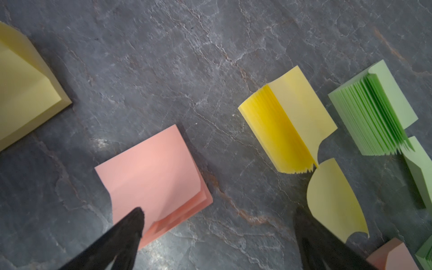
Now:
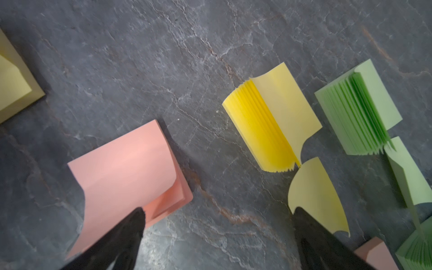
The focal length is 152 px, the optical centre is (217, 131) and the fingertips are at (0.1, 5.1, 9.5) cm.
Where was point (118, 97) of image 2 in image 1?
[139, 104]
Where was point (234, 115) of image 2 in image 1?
[250, 118]
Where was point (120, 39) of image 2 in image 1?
[140, 48]
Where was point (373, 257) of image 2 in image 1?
[392, 258]
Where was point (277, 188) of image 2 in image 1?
[294, 189]
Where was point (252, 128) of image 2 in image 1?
[268, 130]
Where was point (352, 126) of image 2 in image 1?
[368, 126]
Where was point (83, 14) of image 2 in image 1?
[106, 25]
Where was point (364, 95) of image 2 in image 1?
[380, 95]
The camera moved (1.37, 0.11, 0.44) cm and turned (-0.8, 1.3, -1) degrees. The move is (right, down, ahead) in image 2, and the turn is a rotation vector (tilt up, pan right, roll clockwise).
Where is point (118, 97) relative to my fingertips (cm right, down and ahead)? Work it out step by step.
Same point in image 1: (139, 104)
Lens distortion: small
With the camera's turn undone = (139, 104) rotated by (0.8, -1.3, 1) degrees = (135, 100)
Shift in x = 135 − 118 = 17 px
Pixels from centre = 135 − 217 = -82 px
Depth = (focal length × move right − pixels from centre × move ahead) ÷ shift = (152 × 1.37 − (-82) × 0.44) ÷ 17 = (208.24 − (-36.08)) ÷ 17 = 244.32 ÷ 17 = 14.4 cm
Right of the camera ≈ -9.4 cm
Down from the camera ≈ -3.0 cm
From the fingertips = (right, down, depth) − fingertips = (-9.4, -3.0, 14.4) − (0.1, 5.1, 9.5) = (-9.5, -8.1, 4.9) cm
Would closing now pinch that exact spot? no
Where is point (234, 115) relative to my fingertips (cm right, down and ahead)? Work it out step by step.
Same point in image 1: (250, 118)
Lens distortion: small
With the camera's turn undone = (250, 118) rotated by (0.8, -1.3, 1) degrees = (247, 116)
Shift in x = 247 − 234 = 13 px
Pixels from centre = 247 − 217 = 30 px
Depth = (focal length × move right − pixels from centre × move ahead) ÷ shift = (152 × 1.37 − 30 × 0.44) ÷ 13 = (208.24 − 13.2) ÷ 13 = 195.04 ÷ 13 = 15.0 cm
Right of the camera = (x − centre x) × depth ÷ focal length = (234 − 217) × 15.0 ÷ 152 = 1.7 cm
Down from the camera = (y − centre y) × depth ÷ focal length = (115 − 131) × 15.0 ÷ 152 = -1.6 cm
From the fingertips = (right, down, depth) − fingertips = (1.7, -1.6, 15.0) − (0.1, 5.1, 9.5) = (1.6, -6.7, 5.5) cm
Would closing now pinch that exact spot? no
